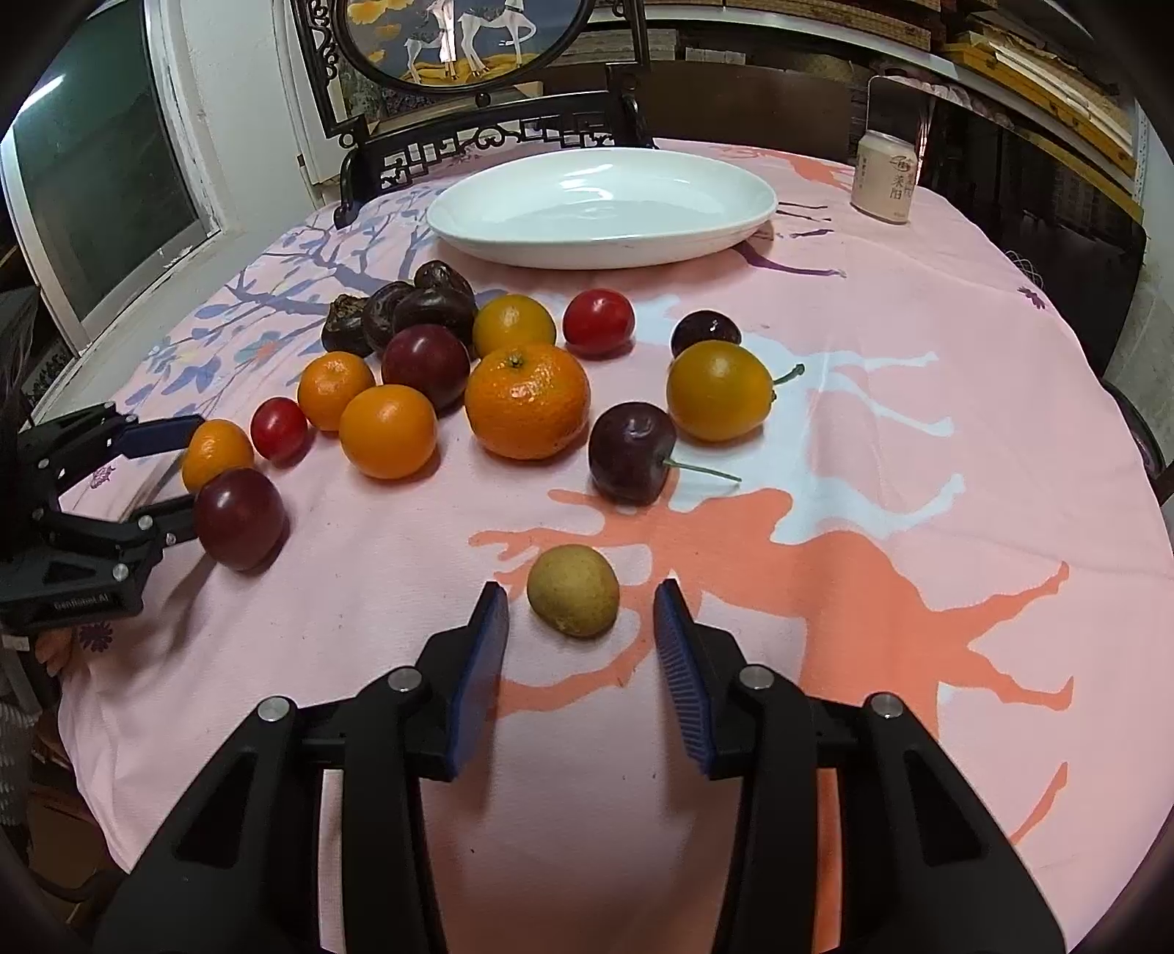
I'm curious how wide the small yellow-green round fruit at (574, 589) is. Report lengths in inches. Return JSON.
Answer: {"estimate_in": 1.0}
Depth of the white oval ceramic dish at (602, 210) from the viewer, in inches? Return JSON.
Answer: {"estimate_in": 12.3}
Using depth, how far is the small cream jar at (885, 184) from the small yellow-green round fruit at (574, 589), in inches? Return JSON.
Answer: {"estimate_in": 18.0}
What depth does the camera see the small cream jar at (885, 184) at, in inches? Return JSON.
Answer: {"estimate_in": 11.3}
